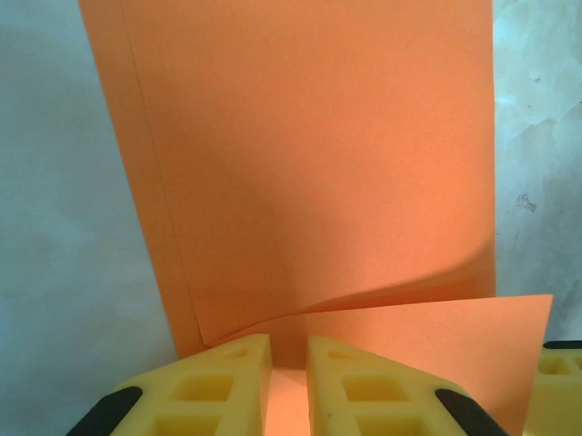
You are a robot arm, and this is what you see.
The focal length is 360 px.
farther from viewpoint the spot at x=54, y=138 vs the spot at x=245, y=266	The spot at x=245, y=266.
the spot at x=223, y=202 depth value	8 cm.
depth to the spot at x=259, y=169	8 cm.
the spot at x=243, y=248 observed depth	8 cm.
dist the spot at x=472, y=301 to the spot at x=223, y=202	9 cm.
